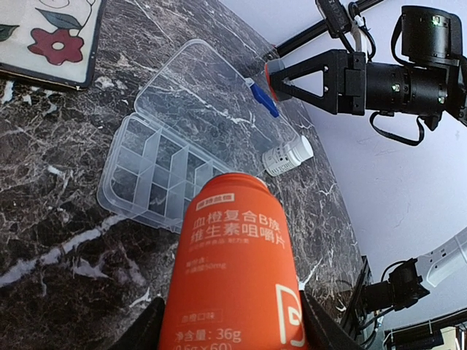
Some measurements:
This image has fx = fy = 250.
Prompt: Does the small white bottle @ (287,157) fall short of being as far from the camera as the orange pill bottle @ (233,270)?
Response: no

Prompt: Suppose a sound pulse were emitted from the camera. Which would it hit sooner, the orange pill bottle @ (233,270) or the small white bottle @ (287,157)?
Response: the orange pill bottle

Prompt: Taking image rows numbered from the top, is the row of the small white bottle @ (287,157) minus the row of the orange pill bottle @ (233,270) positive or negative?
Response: negative

